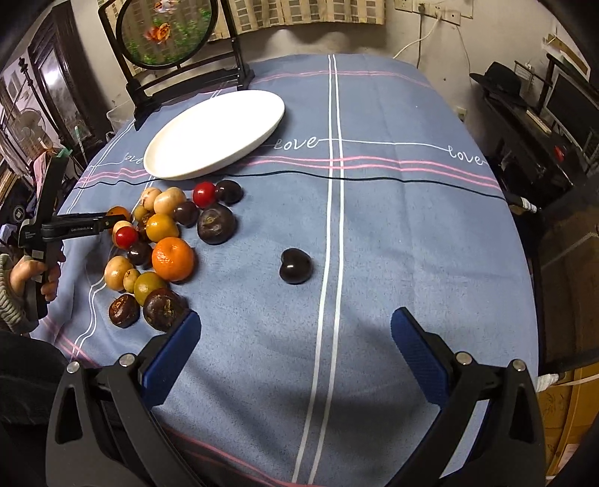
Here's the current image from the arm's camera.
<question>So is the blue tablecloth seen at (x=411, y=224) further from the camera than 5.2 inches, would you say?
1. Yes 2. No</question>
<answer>1. Yes</answer>
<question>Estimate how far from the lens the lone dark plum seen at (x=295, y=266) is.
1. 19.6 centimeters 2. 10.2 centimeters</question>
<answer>1. 19.6 centimeters</answer>
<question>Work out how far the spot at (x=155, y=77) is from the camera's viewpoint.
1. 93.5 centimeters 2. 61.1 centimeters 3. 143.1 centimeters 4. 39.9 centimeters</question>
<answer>1. 93.5 centimeters</answer>
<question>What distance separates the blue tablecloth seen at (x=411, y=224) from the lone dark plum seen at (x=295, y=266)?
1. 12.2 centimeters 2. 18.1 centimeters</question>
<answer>1. 12.2 centimeters</answer>
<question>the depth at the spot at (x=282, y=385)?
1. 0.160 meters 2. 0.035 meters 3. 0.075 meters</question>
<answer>1. 0.160 meters</answer>
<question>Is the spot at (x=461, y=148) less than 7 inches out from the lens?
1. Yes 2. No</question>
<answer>2. No</answer>
